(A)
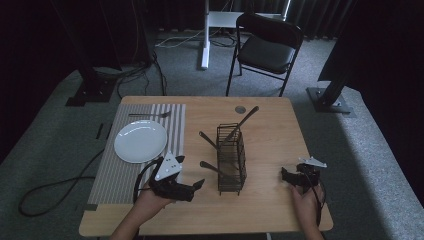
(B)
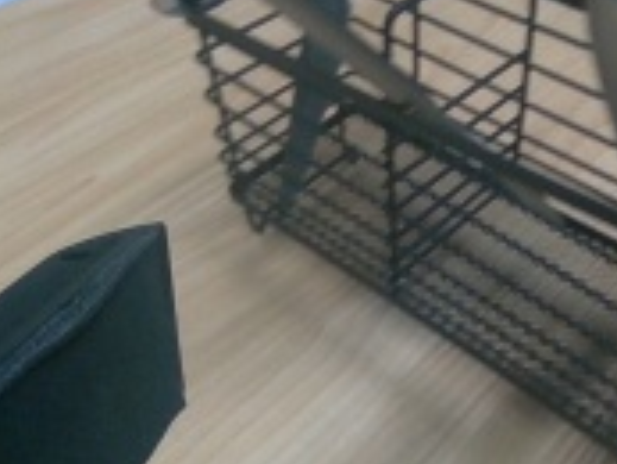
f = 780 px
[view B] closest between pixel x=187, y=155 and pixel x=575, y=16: Pixel x=187, y=155
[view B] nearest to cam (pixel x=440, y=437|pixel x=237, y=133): Pixel x=440, y=437
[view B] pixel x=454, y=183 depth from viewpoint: 15 inches
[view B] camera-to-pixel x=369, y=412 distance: 12 inches
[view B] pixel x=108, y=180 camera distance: 16 inches
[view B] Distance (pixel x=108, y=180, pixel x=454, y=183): 7 inches
